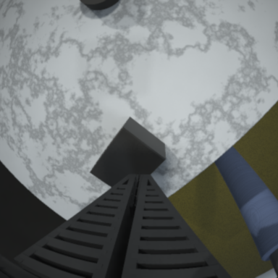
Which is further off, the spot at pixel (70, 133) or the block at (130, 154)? The spot at pixel (70, 133)
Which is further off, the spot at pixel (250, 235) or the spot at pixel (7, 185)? The spot at pixel (250, 235)
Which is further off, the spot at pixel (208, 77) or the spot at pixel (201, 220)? The spot at pixel (201, 220)
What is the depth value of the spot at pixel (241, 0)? Approx. 6.5 cm
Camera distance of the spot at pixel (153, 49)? Approx. 9.2 cm
